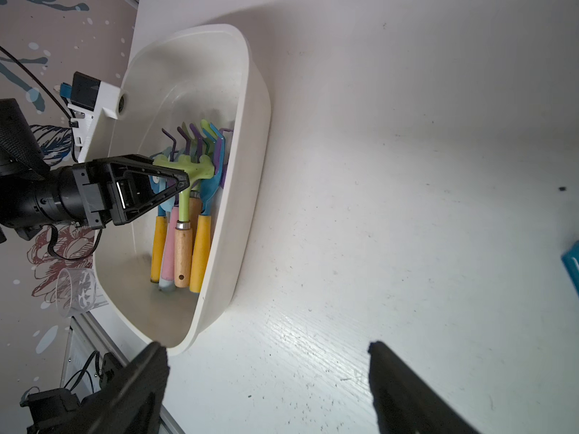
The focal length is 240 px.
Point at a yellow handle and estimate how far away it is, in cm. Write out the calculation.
Location: (201, 250)
Opposite edges: (195, 292), (206, 215)
Span in pixels = sqrt((206 - 195)**2 + (292 - 215)**2) = 78 px
True span ~ 9.9 cm
Depth = focal length * true span / span in pixels = 240 * 9.9 / 78 = 30.5 cm
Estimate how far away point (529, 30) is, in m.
0.181
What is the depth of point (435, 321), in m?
0.200
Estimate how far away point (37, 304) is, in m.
0.559
